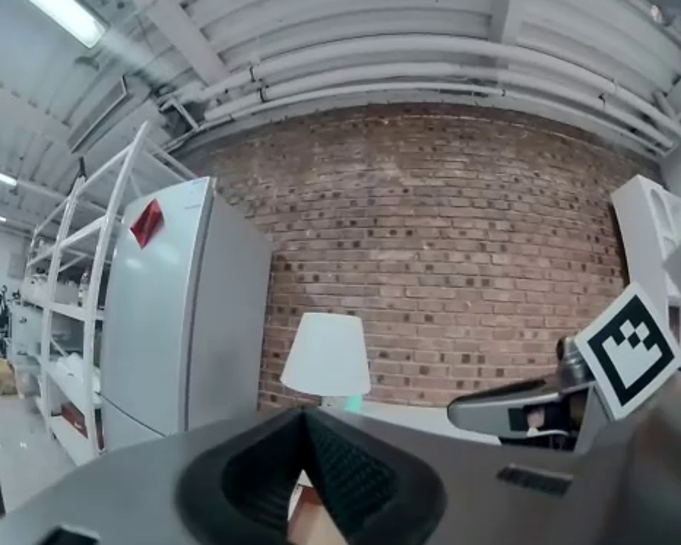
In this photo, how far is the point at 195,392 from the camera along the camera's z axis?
53.1 centimetres

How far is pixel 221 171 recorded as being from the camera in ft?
4.78

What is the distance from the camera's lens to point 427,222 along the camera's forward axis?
1.12 meters

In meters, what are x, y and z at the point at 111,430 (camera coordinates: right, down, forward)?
(-0.872, 0.605, 0.435)

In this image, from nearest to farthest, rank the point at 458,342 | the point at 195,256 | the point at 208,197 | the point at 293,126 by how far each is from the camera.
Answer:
the point at 195,256, the point at 208,197, the point at 458,342, the point at 293,126

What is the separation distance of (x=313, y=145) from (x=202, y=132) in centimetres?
117.4

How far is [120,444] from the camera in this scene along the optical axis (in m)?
0.42

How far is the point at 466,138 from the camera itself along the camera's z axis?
1.22 m

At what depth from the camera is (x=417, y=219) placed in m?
1.13

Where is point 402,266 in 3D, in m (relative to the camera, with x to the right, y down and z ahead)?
(0.302, -0.031, 1.080)

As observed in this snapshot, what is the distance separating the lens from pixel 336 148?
1328 mm

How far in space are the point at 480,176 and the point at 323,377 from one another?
4.399ft

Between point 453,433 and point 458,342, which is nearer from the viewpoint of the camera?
point 453,433

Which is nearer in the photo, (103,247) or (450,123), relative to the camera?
(103,247)

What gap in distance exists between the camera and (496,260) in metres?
1.02

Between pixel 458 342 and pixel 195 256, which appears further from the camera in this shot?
pixel 458 342

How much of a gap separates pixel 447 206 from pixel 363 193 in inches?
17.75

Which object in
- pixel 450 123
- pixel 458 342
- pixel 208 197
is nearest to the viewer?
pixel 208 197

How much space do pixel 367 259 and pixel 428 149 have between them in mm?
780

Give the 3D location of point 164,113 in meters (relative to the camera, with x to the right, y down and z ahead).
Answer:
(-1.292, -1.321, 1.211)

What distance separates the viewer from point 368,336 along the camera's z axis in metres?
1.01

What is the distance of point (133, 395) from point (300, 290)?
87.1 centimetres

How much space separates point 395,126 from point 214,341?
1562 mm
